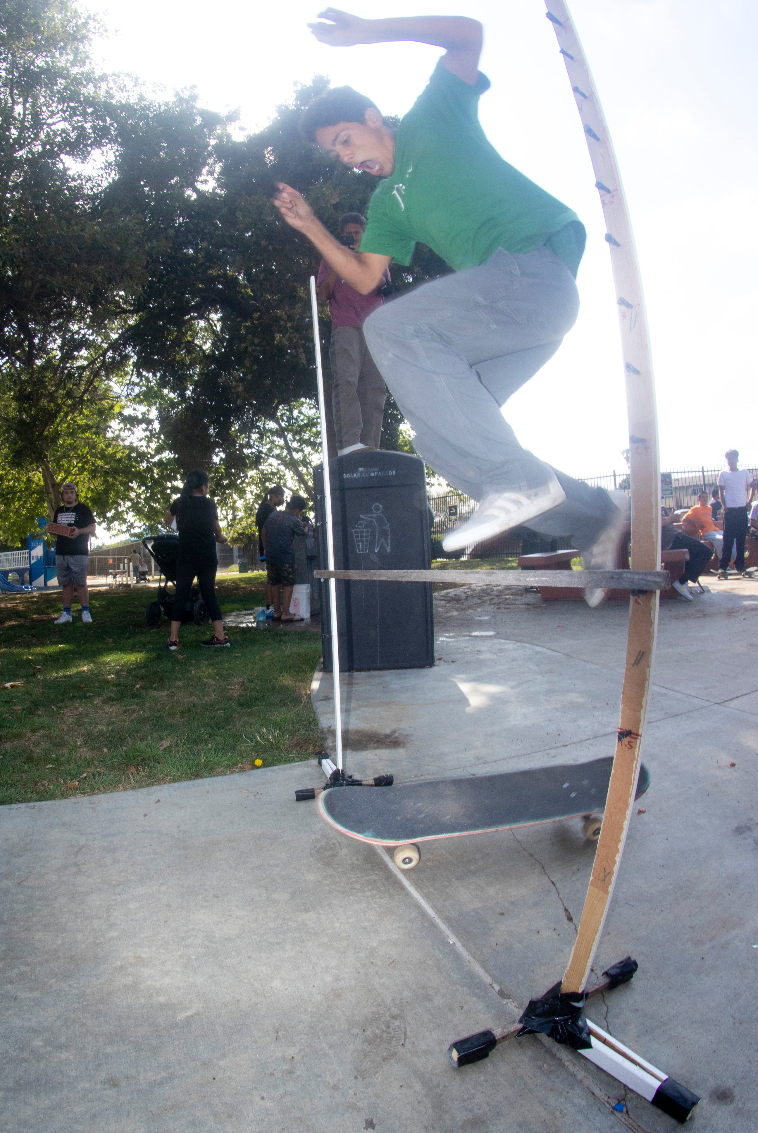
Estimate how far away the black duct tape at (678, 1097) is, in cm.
129.4
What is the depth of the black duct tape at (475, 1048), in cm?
144.1
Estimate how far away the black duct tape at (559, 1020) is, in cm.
147.9
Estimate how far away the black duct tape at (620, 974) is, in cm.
166.2
